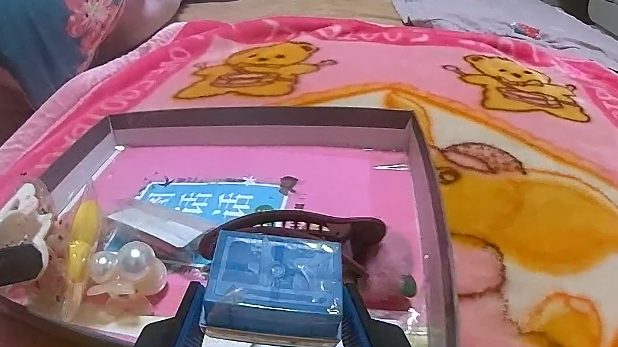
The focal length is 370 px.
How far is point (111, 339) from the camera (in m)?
0.15
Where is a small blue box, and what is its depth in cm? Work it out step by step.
Location: (273, 290)
Opposite edges: (207, 283), (342, 296)
Size in pixels = √((342 − 207)² + (296 − 283)²) = 136 px
Physical size ≈ 4.0 cm
Depth = focal length × physical size ÷ size in pixels = 370 × 4.0 ÷ 136 = 10.9 cm
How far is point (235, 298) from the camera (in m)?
0.10
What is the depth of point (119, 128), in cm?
35.4
